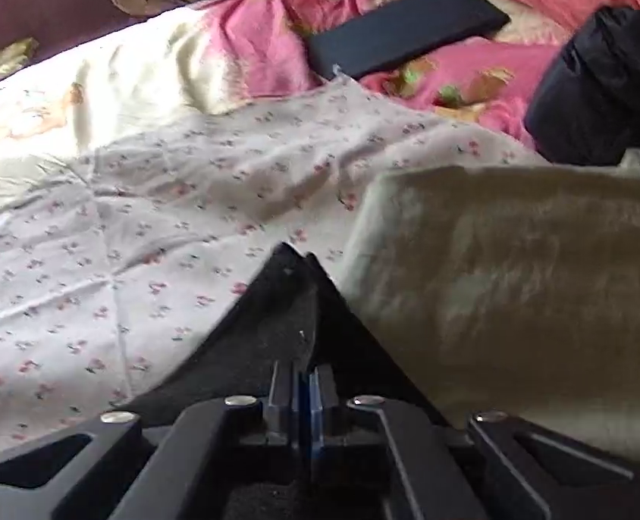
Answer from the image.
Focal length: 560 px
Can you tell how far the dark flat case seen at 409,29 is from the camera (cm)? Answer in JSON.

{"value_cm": 65.0}

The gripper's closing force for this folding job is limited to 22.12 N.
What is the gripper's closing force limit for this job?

22.12 N

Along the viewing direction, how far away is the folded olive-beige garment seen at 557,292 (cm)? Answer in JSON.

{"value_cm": 21.0}

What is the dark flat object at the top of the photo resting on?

Pink patterned fabric

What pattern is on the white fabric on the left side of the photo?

It has a scattered print of small reddish, cherry-like or floral motifs.

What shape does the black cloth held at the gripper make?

It makes a roughly triangular, tent-like shape with a peak at the top.

